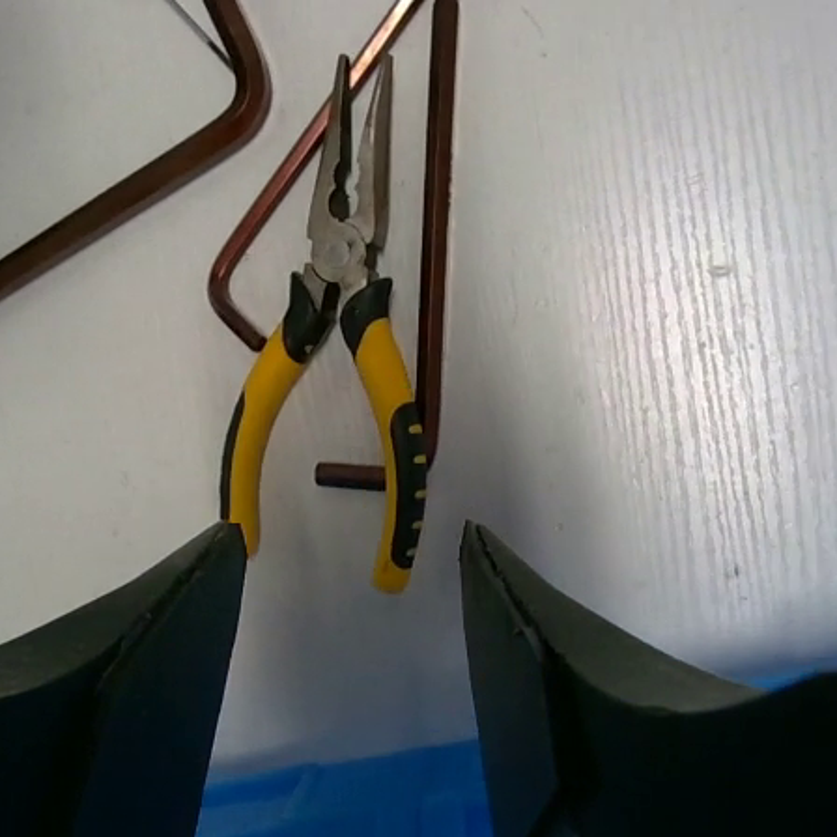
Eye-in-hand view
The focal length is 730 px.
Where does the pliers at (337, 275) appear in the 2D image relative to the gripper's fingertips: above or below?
above
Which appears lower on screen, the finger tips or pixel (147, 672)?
pixel (147, 672)
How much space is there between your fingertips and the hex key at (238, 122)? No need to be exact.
16 cm
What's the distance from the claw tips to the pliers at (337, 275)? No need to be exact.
11 cm
